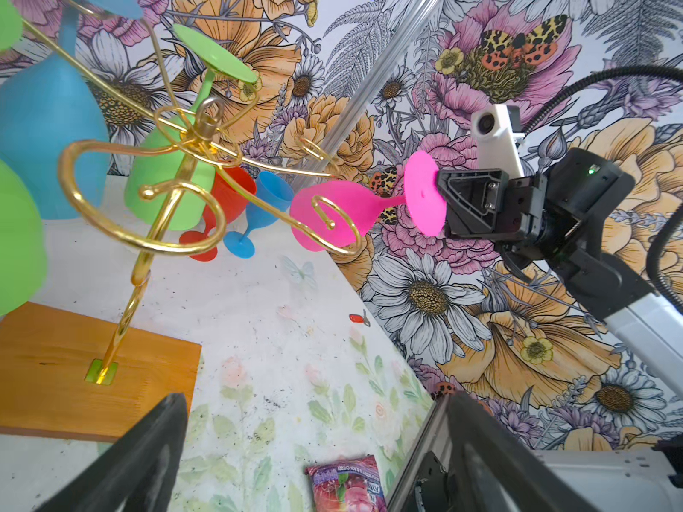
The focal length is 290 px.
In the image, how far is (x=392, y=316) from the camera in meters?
0.884

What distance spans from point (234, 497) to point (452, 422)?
14.68 inches

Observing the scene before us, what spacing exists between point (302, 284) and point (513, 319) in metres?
0.514

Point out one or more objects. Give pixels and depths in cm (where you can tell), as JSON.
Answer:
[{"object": "pink wine glass", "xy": [331, 214]}, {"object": "rack", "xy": [184, 146], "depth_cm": 17.2}]

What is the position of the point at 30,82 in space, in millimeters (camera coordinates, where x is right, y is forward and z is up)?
(-220, 183, 115)

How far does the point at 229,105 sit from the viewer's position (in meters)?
0.608

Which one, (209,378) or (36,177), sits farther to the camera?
(209,378)

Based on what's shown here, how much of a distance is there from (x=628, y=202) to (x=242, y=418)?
2.637 feet

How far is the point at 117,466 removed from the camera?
0.060 m

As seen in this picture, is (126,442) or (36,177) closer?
(126,442)

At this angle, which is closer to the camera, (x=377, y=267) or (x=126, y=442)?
(x=126, y=442)

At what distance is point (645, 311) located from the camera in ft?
1.109

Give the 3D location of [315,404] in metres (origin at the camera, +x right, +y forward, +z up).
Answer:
(-0.048, 0.511, -0.244)

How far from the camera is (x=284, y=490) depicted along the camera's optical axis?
1.282 feet

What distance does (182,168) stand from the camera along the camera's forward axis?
19.0cm

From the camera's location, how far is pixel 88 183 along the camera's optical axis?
0.769 ft

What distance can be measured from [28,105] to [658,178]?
0.915 meters

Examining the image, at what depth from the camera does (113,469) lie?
6.0 cm
